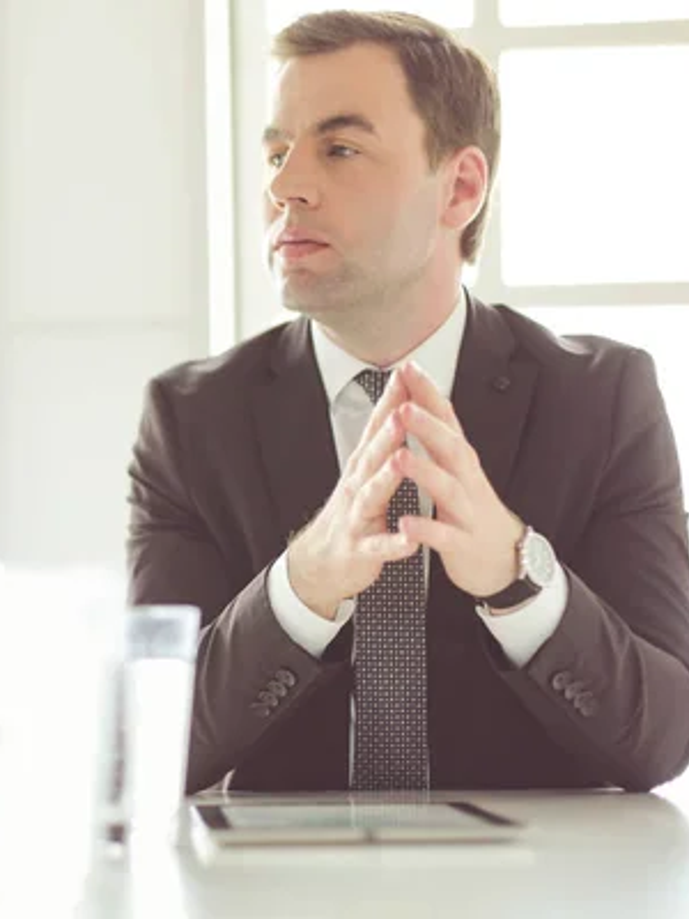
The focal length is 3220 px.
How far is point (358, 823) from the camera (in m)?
2.33
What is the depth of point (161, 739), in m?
2.12
